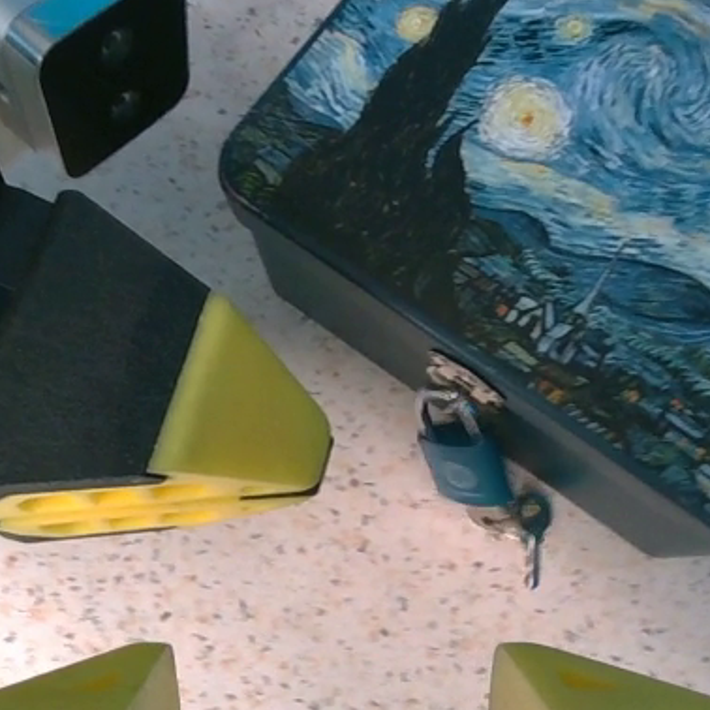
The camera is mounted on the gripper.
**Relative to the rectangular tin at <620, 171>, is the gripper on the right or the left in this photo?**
left

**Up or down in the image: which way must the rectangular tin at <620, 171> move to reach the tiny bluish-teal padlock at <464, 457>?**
down

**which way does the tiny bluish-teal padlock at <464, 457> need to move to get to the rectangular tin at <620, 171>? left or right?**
right

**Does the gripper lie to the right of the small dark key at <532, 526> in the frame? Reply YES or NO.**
NO

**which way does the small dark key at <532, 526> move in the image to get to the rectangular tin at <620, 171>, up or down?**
up

